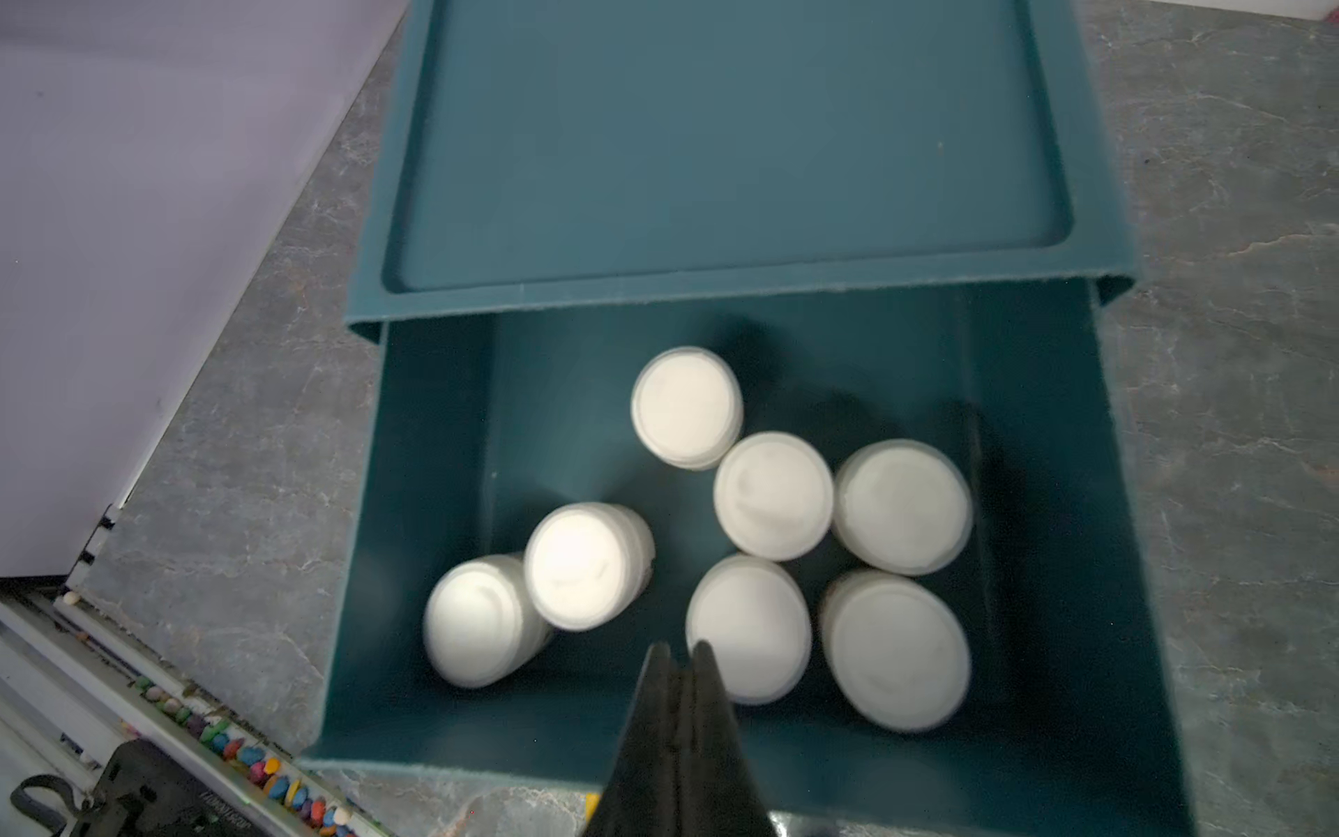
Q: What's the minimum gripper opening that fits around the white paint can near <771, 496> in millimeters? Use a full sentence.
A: From the image, the width of the white paint can near <771, 496> is estimated at 33 millimetres.
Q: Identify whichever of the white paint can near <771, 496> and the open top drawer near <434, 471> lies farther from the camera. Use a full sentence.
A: Between the white paint can near <771, 496> and the open top drawer near <434, 471>, the one lying at greater depth is the open top drawer.
